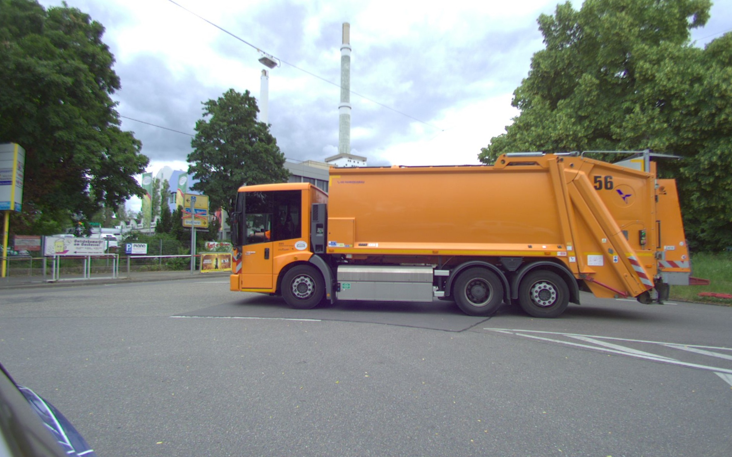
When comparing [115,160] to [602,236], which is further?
[115,160]

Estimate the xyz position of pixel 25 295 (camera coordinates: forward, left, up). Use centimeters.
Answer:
(1046, 934, -177)

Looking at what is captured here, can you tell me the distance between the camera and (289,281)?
8767 millimetres

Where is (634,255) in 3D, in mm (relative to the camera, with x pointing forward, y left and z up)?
(7699, -5290, -517)

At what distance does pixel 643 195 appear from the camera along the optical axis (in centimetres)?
784

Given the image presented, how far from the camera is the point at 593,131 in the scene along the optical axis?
51.4 ft

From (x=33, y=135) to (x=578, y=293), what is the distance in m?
19.9

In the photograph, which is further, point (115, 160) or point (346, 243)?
point (115, 160)

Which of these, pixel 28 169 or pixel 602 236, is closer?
pixel 602 236

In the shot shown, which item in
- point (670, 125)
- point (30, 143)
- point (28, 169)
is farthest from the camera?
point (28, 169)

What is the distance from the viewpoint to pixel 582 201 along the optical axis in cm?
785

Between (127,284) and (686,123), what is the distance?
2048 centimetres

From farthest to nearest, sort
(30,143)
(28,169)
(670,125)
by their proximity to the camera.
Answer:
(28,169) > (30,143) > (670,125)

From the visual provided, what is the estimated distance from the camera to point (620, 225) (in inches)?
307

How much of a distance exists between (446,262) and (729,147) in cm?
1069

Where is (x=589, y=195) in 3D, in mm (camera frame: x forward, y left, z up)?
(7856, -4495, 653)

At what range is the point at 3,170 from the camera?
1470 centimetres

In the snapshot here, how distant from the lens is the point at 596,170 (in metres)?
7.90

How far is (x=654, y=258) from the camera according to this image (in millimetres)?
7672

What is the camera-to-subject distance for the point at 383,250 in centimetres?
842

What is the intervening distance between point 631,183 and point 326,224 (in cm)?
636

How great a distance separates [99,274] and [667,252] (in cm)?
2033

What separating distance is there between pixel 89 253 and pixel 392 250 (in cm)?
1624
